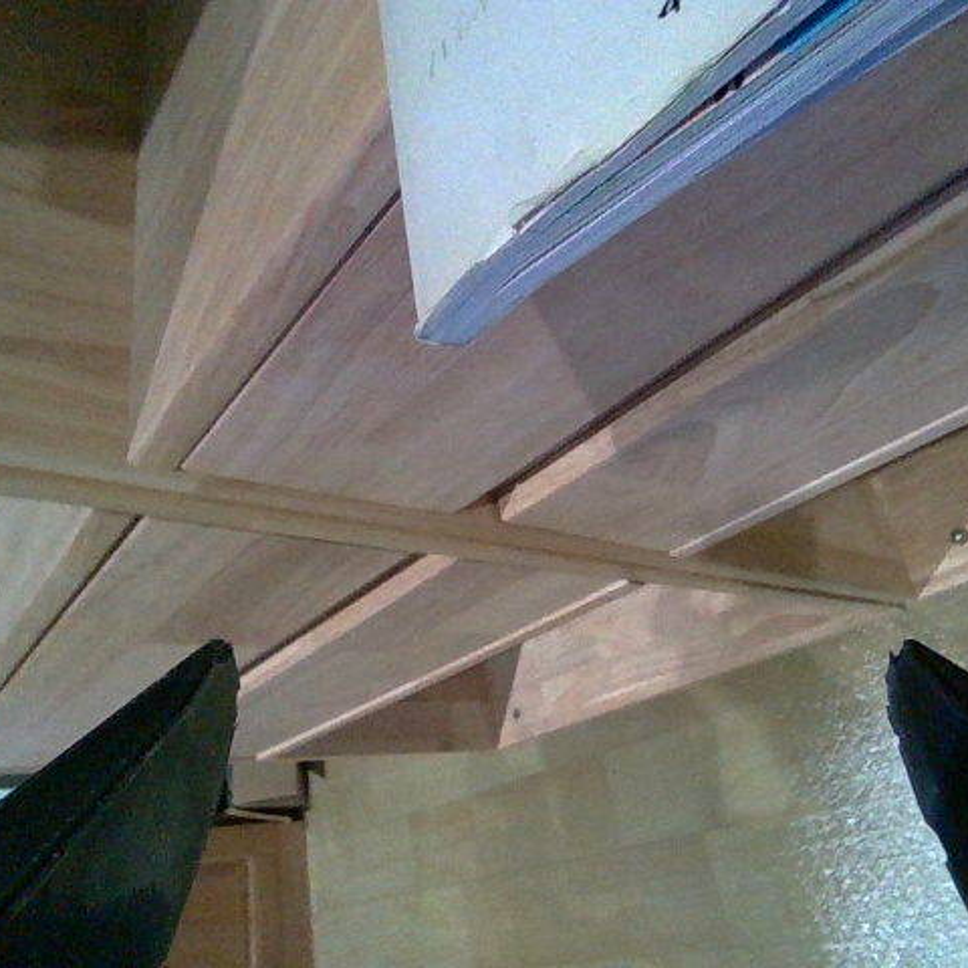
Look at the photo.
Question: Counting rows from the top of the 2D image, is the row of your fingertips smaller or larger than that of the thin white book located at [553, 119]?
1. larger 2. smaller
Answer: 1

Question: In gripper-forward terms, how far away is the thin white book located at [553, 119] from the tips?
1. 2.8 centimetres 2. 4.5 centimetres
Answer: 2

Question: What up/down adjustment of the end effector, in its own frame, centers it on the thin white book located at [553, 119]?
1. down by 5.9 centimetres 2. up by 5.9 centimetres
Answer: 2

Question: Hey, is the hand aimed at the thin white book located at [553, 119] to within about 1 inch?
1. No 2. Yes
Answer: 1

